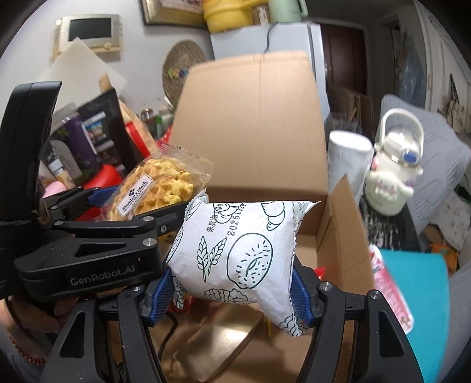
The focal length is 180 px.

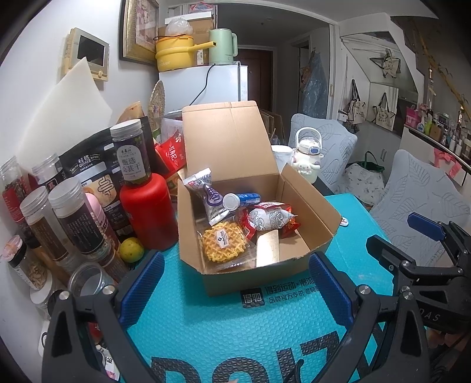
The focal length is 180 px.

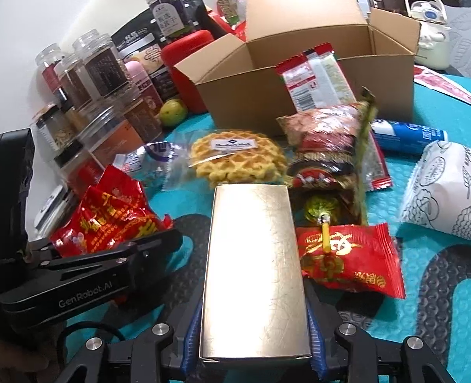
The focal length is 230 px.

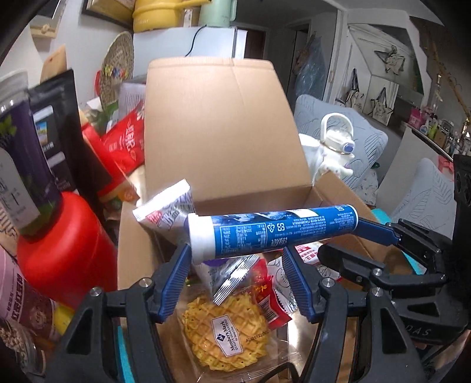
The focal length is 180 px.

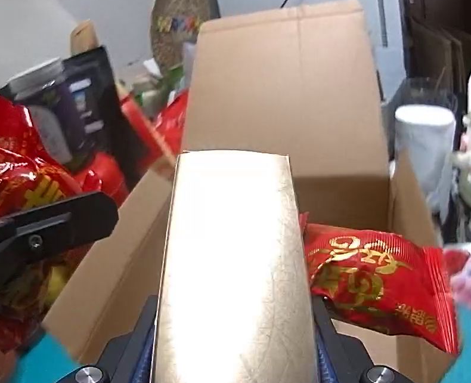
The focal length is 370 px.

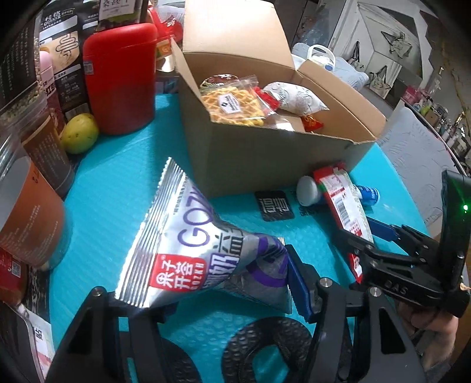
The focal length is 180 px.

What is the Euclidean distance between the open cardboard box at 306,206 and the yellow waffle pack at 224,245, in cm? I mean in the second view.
18.8
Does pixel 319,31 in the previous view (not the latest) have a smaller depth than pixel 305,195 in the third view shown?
No.
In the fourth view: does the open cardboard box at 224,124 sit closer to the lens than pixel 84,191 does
No.
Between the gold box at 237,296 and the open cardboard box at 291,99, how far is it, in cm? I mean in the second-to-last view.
33.6
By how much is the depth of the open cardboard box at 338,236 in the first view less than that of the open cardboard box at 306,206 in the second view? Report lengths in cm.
21.4
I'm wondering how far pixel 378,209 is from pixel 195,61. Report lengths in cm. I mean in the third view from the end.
51.6
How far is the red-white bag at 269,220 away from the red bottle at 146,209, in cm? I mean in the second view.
24.0
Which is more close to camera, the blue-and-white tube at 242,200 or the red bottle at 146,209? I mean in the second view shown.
red bottle
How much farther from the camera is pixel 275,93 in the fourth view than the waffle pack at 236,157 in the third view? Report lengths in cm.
6.1
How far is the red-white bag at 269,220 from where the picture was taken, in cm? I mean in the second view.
36.1
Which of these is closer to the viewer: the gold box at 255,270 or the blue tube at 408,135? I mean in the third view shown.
gold box
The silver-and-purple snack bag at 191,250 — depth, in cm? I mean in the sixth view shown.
6.1
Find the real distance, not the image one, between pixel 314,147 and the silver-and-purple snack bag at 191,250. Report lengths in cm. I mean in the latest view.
13.8
